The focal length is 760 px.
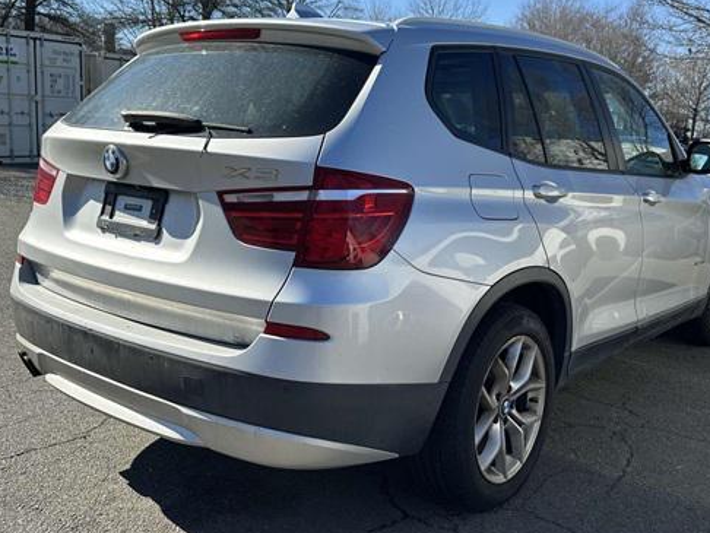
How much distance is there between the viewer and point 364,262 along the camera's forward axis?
241cm

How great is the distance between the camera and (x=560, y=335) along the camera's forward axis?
337 centimetres

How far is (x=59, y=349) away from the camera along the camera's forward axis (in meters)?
2.95

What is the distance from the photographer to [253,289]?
241cm

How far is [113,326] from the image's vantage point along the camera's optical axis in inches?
108

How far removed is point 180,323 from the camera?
2.59 m

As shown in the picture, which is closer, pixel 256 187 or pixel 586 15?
pixel 256 187

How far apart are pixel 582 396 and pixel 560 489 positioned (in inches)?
46.7

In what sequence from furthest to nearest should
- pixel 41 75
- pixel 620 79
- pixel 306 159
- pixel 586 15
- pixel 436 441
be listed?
pixel 586 15, pixel 41 75, pixel 620 79, pixel 436 441, pixel 306 159

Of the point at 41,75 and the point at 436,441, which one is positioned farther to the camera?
the point at 41,75

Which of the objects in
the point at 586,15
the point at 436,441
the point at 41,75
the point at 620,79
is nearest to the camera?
the point at 436,441

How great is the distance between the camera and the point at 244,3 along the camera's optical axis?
28.0 meters

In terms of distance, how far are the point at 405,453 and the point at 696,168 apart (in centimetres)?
291

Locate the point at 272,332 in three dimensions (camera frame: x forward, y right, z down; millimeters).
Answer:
(2376, -254, 202)

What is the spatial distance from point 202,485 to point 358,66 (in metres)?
1.82

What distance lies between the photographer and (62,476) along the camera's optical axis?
3.24m

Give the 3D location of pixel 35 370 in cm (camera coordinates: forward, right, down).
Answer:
(322, -131, 43)

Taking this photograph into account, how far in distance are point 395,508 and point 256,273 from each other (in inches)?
48.7

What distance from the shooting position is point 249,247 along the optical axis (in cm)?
244

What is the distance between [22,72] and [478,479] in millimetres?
16052

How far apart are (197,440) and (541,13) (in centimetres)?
4345

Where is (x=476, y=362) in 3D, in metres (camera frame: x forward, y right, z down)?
(2.80, 0.45, 0.35)

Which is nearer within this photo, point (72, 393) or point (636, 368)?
point (72, 393)
